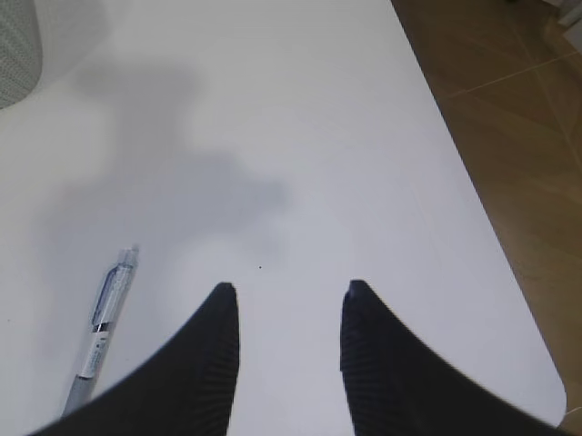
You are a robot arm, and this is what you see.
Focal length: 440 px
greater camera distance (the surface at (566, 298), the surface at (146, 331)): the surface at (566, 298)
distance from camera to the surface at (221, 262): 35.1 cm
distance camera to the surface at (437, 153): 37.8 cm
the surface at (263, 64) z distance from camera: 38.0 cm
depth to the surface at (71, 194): 35.2 cm
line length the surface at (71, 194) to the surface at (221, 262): 12.9 cm
